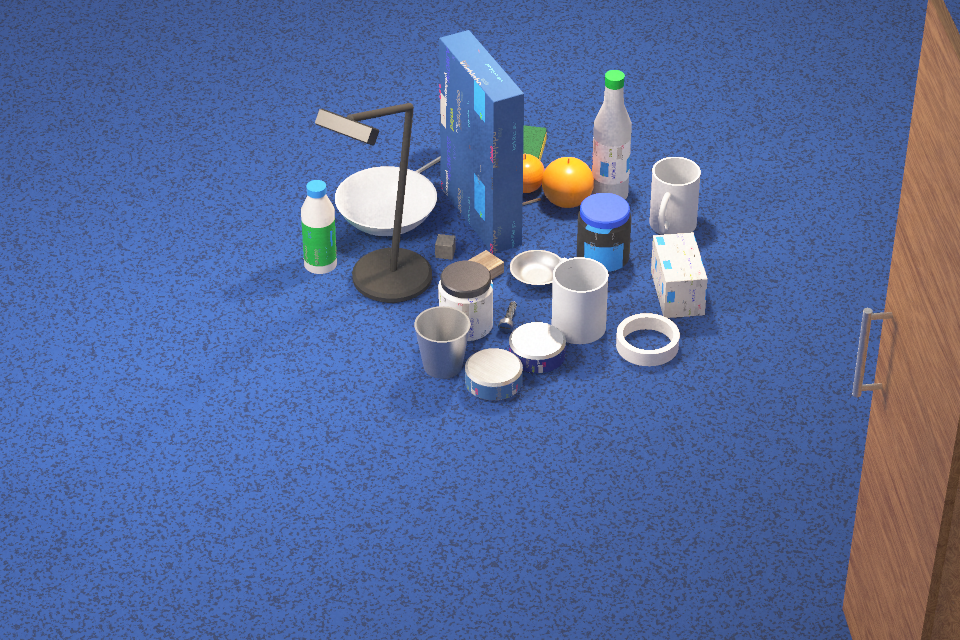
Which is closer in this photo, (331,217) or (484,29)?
(331,217)

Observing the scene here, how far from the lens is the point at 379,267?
3.78 metres

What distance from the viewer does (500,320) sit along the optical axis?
12.091ft

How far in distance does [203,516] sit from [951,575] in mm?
1107

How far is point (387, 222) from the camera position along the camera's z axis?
389.2cm

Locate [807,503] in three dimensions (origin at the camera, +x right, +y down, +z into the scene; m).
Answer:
(0.459, 0.257, 3.412)

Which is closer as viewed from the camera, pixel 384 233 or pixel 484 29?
pixel 384 233

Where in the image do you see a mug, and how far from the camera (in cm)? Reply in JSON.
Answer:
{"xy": [674, 196], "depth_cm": 381.7}

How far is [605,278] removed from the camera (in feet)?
11.98

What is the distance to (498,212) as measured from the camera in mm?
3788

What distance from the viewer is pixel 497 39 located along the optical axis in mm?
4297

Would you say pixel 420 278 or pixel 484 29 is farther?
pixel 484 29

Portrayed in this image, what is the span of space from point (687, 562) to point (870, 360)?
1.688 ft

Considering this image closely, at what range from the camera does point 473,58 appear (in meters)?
3.73

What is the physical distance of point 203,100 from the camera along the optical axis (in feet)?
13.63

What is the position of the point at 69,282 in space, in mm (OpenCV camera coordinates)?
(-637, -58, 3783)

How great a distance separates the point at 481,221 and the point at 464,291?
25.6 centimetres

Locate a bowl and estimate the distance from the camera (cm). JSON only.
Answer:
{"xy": [534, 267], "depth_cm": 380.5}

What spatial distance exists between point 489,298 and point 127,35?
3.394ft
